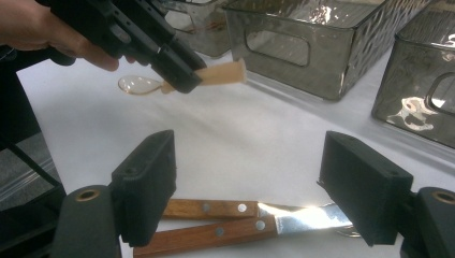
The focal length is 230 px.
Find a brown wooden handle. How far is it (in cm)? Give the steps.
Pixel: (182, 209)
Edges: (210, 200), (210, 218)
Apparent size = 218 - 200 = 18 px
Actual size ≈ 1.3 cm
Distance = focal length · actual size / apparent size = 230 · 1.3 / 18 = 16.6 cm
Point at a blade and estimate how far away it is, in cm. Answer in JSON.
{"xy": [296, 219], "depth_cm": 14.9}
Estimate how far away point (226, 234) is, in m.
0.149
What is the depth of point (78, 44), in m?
0.170
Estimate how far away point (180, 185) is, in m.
0.199
